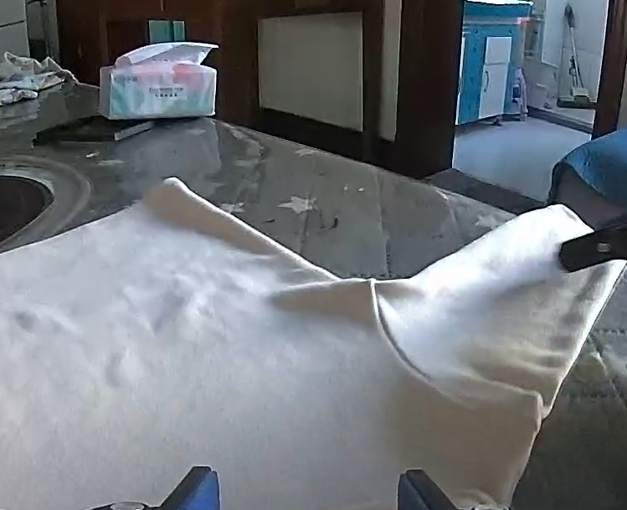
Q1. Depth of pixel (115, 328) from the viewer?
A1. 298 mm

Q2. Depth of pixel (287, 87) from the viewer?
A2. 2711 mm

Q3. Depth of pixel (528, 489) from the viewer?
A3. 210 mm

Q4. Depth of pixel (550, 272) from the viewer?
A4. 343 mm

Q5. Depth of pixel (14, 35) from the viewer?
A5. 3506 mm

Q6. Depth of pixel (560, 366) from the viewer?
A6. 270 mm

